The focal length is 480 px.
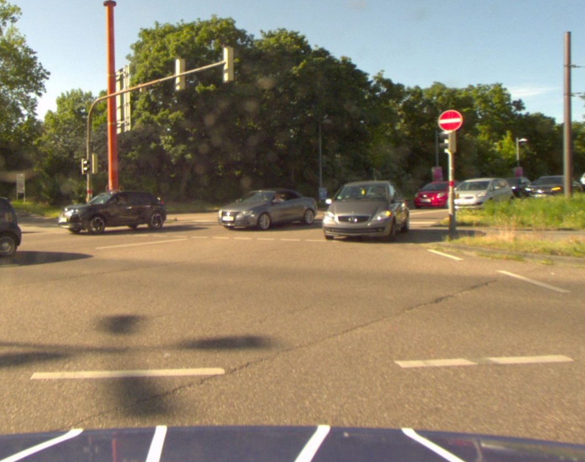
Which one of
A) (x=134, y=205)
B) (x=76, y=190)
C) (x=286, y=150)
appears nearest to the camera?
(x=134, y=205)

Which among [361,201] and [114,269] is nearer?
[114,269]

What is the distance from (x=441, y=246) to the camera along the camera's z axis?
12.5 meters

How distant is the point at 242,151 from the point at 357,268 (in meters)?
29.4

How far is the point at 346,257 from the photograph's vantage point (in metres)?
11.2

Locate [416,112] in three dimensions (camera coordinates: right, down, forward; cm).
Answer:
(1364, -1412, 6156)

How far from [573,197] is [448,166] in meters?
34.3

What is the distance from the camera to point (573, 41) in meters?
27.1

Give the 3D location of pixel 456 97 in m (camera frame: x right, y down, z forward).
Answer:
(15.41, -13.55, 53.21)

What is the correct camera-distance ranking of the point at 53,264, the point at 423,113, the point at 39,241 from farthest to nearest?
the point at 423,113 > the point at 39,241 > the point at 53,264

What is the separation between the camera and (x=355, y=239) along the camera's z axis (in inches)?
573

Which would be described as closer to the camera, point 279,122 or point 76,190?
point 76,190

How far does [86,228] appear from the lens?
49.7 feet

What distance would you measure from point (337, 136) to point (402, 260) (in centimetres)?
2791

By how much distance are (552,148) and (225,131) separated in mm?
60514

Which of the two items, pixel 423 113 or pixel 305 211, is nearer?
pixel 305 211

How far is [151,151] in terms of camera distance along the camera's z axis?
98.9ft

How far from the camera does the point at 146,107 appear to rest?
1127 inches

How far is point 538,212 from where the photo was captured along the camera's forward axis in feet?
64.4

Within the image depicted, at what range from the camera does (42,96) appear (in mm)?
34714

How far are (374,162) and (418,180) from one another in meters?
9.59

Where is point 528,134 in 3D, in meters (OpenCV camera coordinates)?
(32.07, -14.19, 79.62)

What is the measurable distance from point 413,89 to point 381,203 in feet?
142
